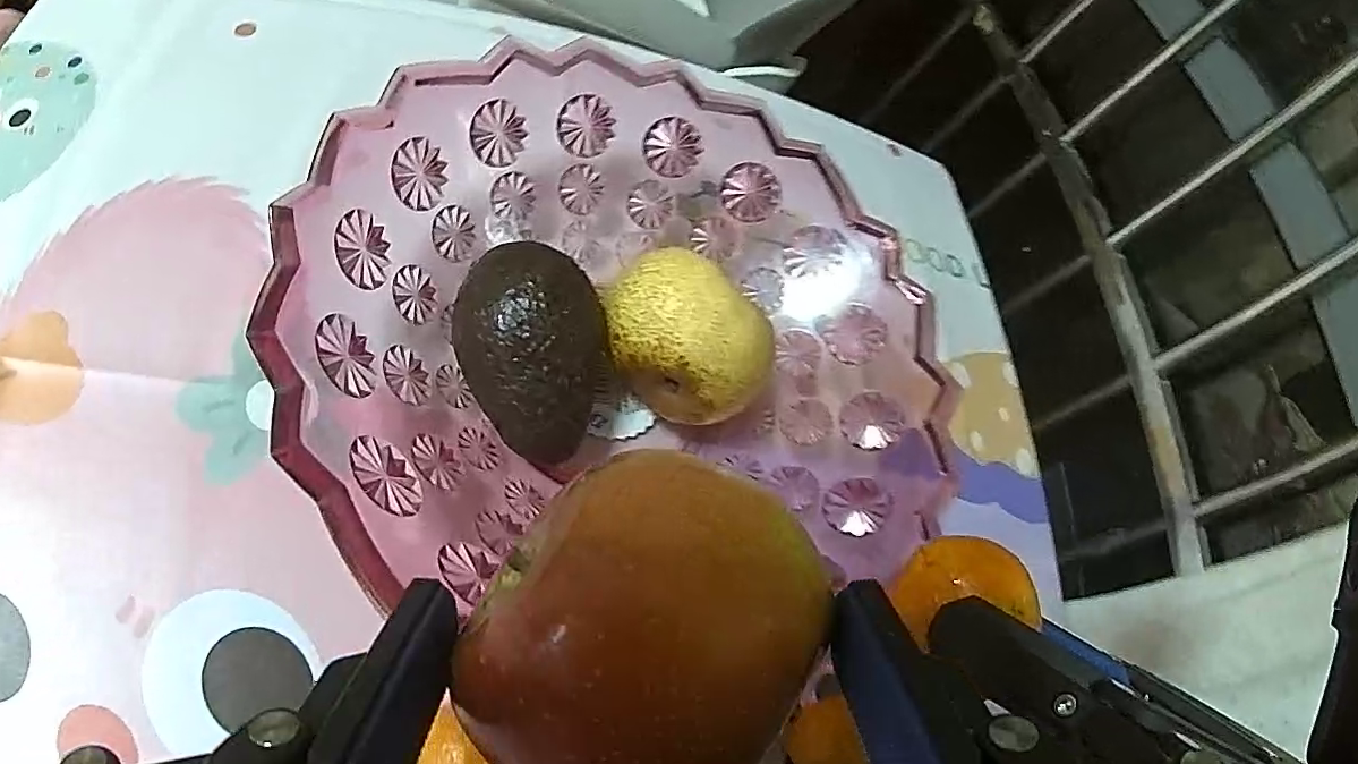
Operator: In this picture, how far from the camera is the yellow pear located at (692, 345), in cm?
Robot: 24.8
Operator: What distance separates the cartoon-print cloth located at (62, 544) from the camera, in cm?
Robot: 18.7
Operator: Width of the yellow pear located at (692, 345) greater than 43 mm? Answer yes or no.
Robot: yes
